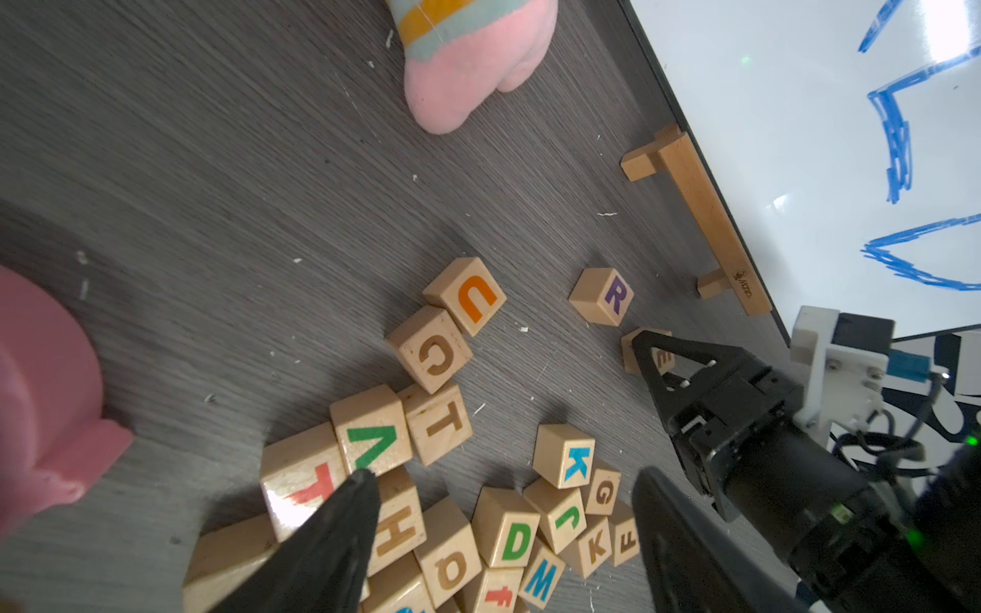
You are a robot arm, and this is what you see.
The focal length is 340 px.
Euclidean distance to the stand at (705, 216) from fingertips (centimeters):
26
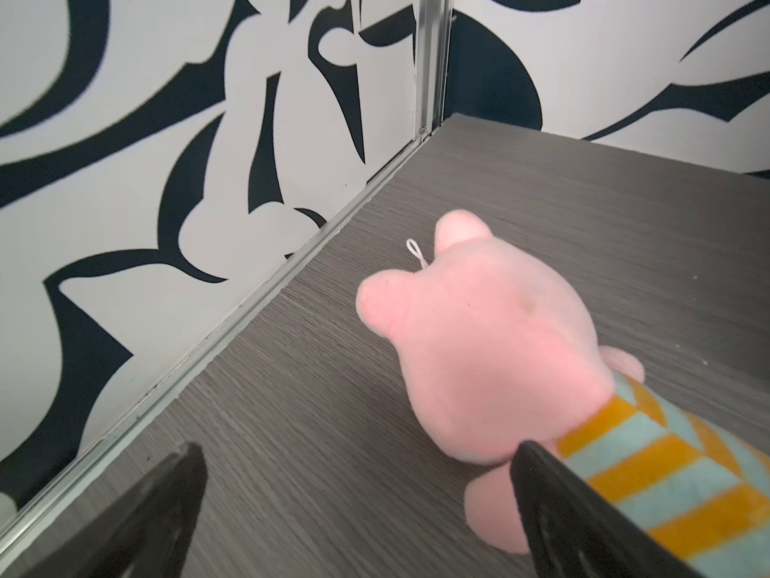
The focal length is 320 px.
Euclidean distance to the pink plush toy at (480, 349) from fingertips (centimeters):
8
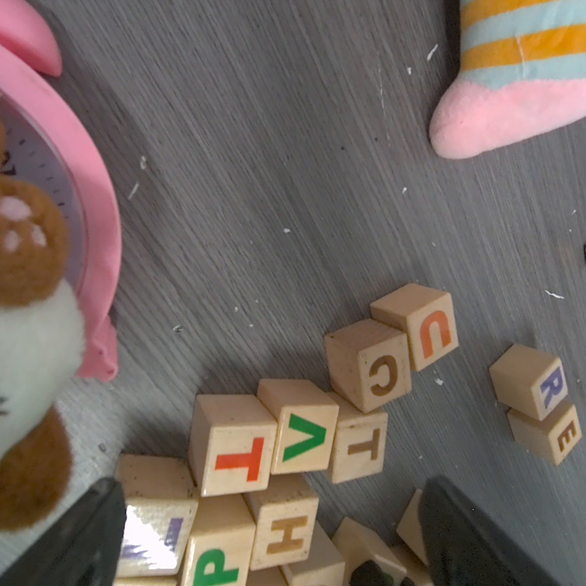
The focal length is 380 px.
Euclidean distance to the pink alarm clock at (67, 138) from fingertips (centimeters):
10
